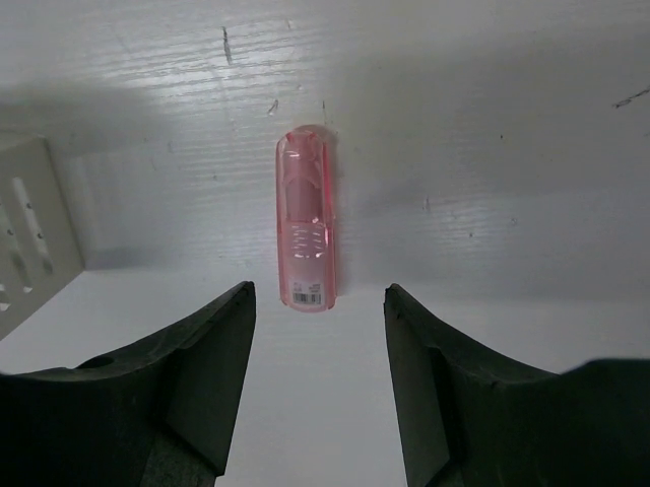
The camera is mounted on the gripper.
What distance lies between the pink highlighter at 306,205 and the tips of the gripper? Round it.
I'd put it at 4 cm.
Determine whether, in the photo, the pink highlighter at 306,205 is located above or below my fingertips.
In the photo, the pink highlighter at 306,205 is above the fingertips.
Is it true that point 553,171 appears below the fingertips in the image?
No.
